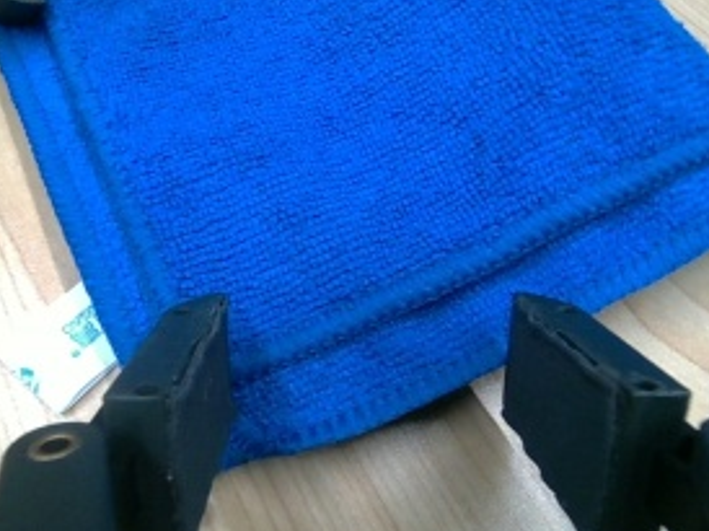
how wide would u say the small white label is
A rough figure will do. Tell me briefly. The width across the small white label works out to 18mm.
